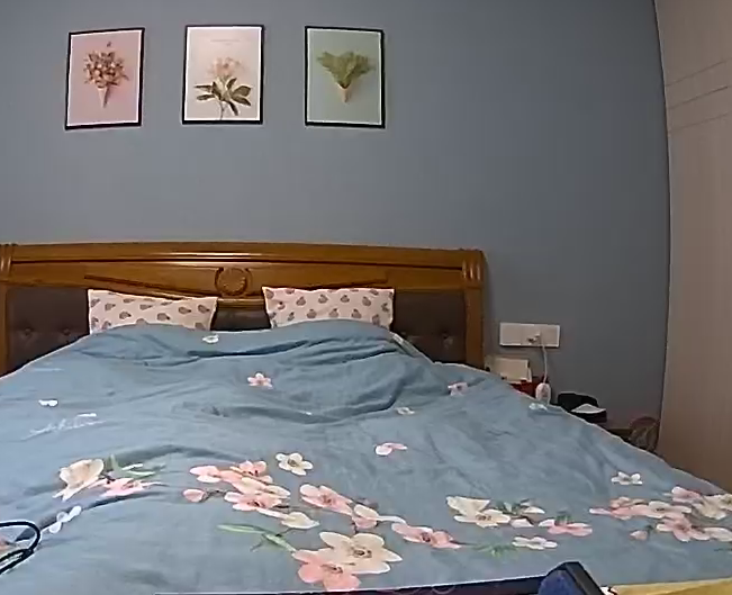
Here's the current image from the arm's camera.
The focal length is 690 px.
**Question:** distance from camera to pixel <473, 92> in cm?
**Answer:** 259cm

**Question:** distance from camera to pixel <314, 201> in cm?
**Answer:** 250cm

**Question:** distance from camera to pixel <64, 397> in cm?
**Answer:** 153cm

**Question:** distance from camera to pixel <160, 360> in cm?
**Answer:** 195cm

